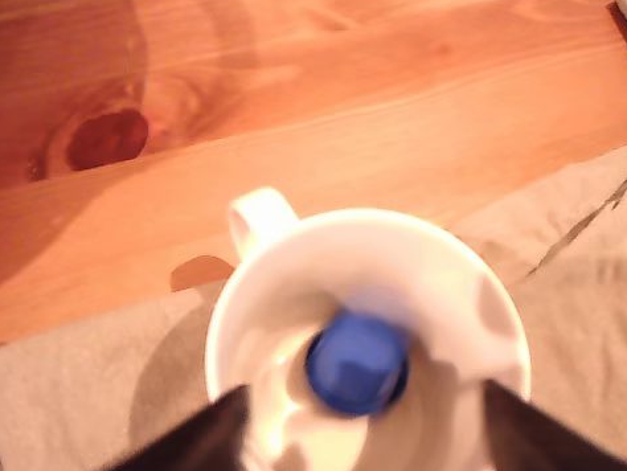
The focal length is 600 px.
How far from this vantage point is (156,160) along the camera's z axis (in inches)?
10.33

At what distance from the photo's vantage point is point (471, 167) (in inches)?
10.80

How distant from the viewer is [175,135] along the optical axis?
269mm

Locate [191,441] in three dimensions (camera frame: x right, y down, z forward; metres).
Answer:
(-0.020, 0.035, 0.100)

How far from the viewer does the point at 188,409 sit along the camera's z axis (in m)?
0.212

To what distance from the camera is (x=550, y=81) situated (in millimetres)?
302

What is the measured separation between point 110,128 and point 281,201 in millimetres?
126

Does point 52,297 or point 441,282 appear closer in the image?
point 441,282

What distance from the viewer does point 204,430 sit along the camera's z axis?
0.338 ft

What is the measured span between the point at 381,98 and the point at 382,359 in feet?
0.496

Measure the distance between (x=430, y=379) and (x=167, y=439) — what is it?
11.1cm

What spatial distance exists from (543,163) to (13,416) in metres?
0.239

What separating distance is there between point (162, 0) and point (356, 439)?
23.0 centimetres

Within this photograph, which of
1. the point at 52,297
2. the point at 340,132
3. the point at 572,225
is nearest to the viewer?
the point at 52,297

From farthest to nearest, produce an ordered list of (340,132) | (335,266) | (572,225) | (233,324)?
(340,132), (572,225), (335,266), (233,324)

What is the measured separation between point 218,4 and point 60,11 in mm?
74

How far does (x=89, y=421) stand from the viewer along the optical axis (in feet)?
0.661

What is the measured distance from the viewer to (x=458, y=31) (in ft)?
1.028

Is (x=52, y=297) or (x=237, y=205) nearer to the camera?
(x=237, y=205)

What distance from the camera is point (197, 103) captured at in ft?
0.914

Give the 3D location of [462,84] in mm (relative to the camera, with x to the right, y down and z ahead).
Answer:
(74, -75, 297)

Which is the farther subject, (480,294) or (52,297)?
(52,297)

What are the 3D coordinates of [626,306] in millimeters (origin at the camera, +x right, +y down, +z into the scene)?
(130, 29, 242)
